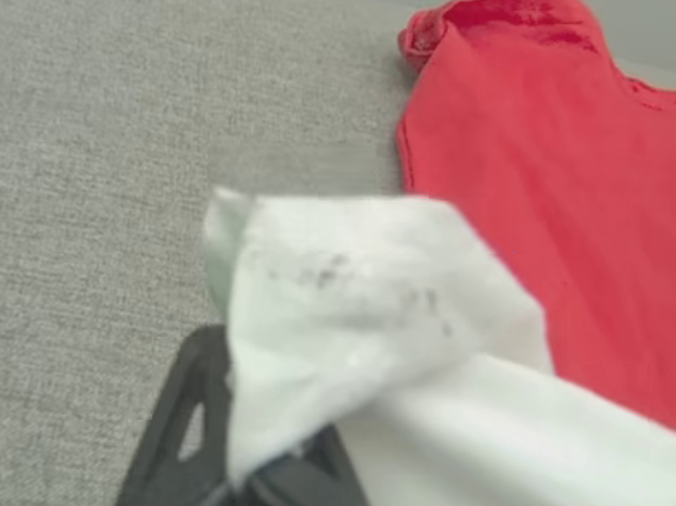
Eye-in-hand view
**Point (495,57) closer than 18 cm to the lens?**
No.

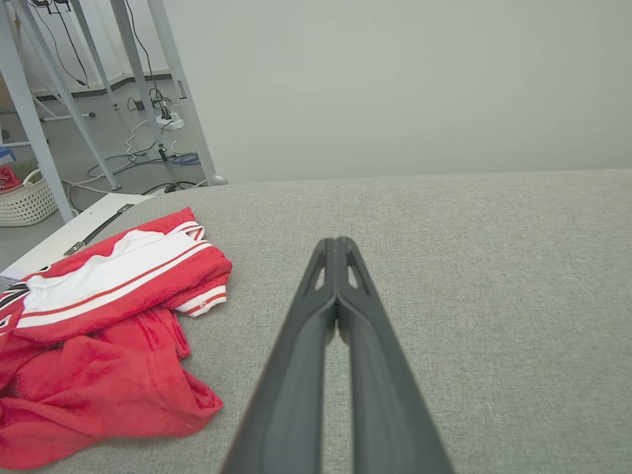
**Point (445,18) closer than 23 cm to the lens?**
No.

